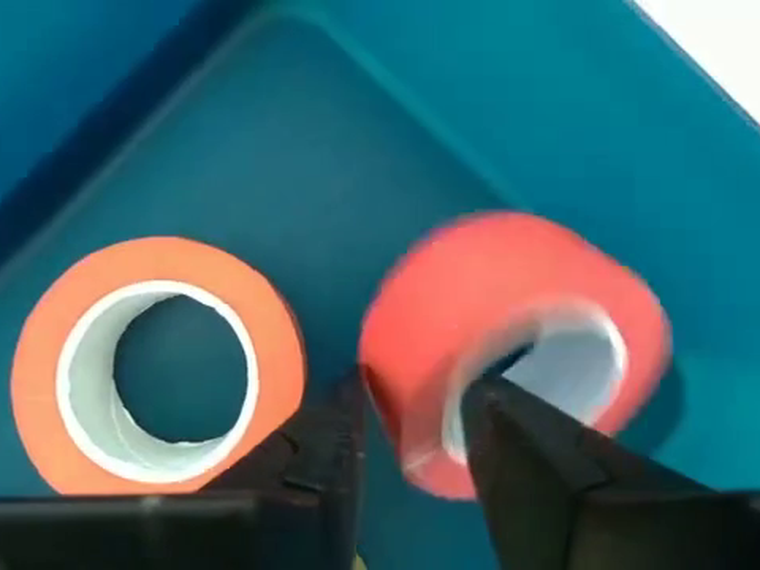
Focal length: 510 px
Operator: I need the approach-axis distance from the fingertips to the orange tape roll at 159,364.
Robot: Approx. 1.7 cm.
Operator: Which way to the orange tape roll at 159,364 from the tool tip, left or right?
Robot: Left, as far as I can tell.
